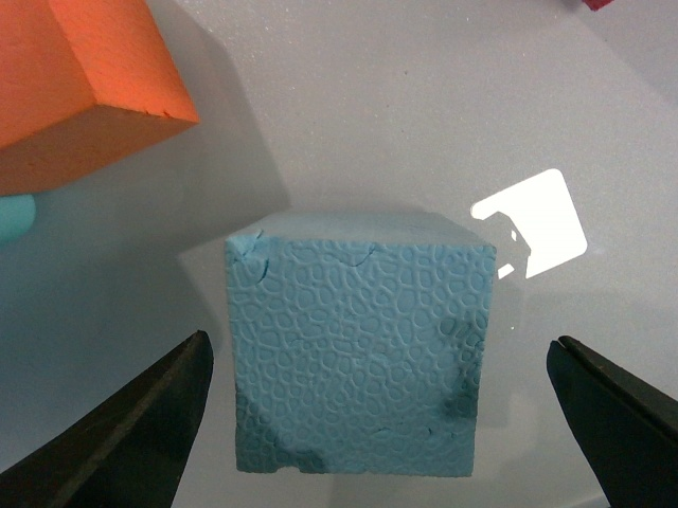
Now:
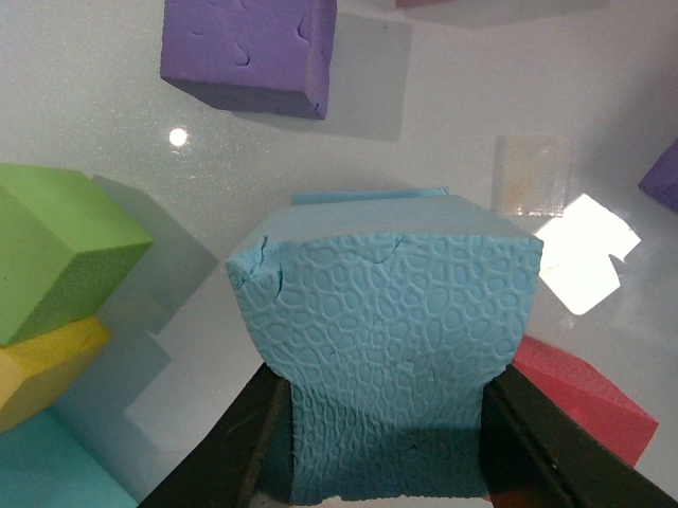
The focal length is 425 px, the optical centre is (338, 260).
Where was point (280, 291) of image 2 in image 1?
moved
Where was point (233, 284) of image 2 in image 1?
moved
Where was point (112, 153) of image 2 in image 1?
out of view
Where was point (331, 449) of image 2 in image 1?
moved
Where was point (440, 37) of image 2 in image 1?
out of view
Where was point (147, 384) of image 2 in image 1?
out of view
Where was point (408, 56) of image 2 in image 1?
out of view
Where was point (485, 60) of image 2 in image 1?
out of view
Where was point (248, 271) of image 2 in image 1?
moved
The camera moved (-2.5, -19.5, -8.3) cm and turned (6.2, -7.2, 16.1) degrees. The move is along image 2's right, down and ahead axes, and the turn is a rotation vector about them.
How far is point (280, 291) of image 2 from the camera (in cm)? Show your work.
Same point in image 1: it moved, so can't triangulate
Estimated depth ≈ 7.7 cm
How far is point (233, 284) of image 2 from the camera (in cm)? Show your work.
Same point in image 1: it moved, so can't triangulate
Estimated depth ≈ 7.7 cm
